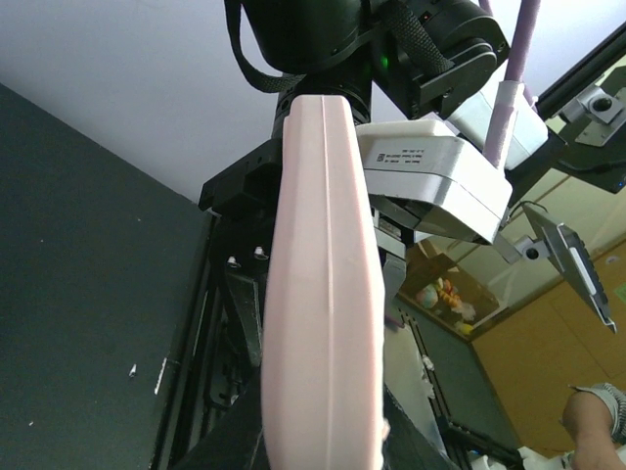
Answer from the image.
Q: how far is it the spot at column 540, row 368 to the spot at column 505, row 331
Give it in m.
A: 0.46 m
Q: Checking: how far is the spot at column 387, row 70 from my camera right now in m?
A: 0.23 m
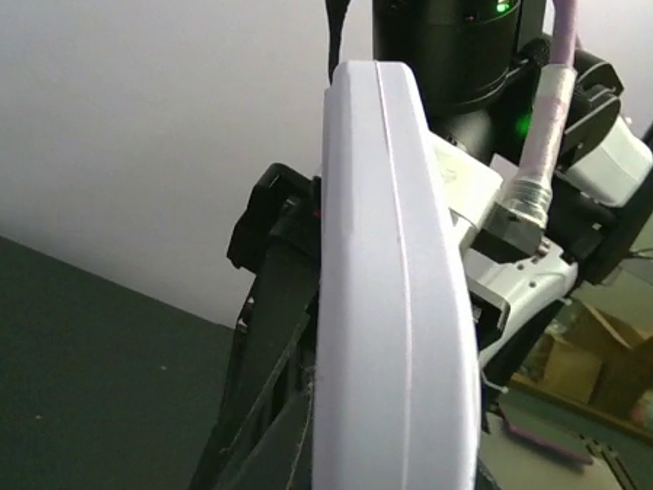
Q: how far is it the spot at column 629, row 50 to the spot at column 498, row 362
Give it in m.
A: 0.44 m
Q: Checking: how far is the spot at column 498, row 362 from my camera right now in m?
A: 0.79 m
